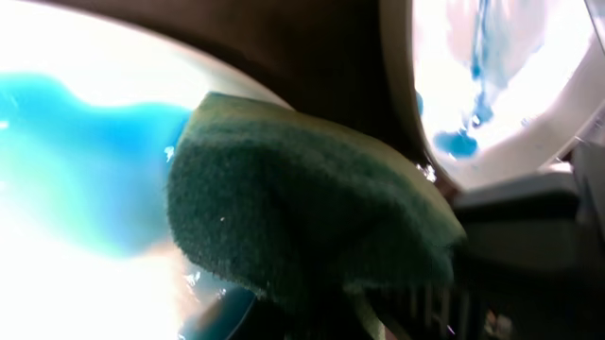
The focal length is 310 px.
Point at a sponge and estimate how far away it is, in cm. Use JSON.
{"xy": [307, 213], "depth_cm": 7.6}
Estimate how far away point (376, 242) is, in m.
0.08
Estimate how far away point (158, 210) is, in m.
0.09
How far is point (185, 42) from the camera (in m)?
0.08
